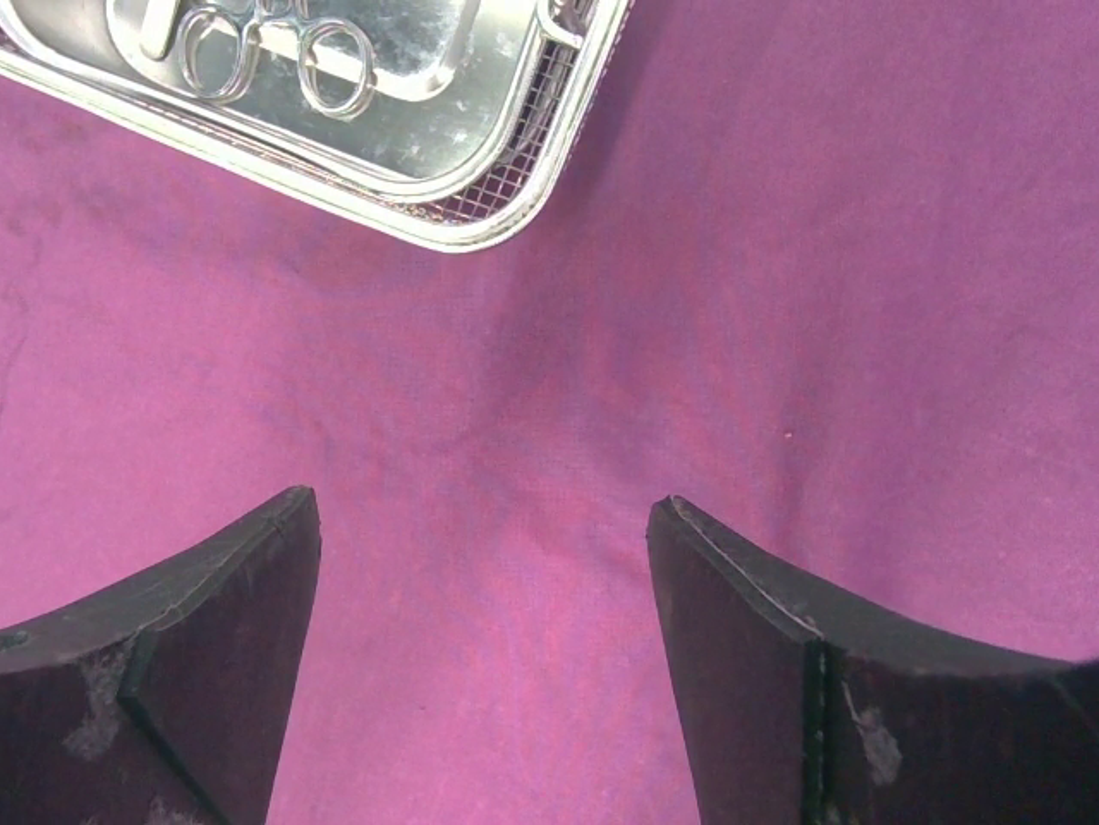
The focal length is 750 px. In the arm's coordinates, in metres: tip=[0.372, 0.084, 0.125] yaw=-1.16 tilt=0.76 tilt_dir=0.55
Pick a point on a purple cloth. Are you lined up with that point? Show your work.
Purple cloth: at (850, 313)
Going straight down, the gripper lands at: (526, 435)
Error right in the picture ≈ 0.104 m
Error up in the picture ≈ 0.042 m
Picture right, in the arm's axes = (cos(yaw), sin(yaw)) = (cos(-1.16), sin(-1.16)) = (0.399, -0.917)
Picture up, in the arm's axes = (-sin(yaw), cos(yaw)) = (0.917, 0.399)
Move = error right · picture right + error up · picture up = 0.104 · (0.399, -0.917) + 0.042 · (0.917, 0.399) = (0.080, -0.079) m
Goal = tip + move = (0.372, 0.084) + (0.080, -0.079) = (0.452, 0.005) m
Distance to move = √(0.080² + (-0.079)²) = 0.112 m
Lined up (within 0.02 m)? 0.112 ≥ 0.02, so no
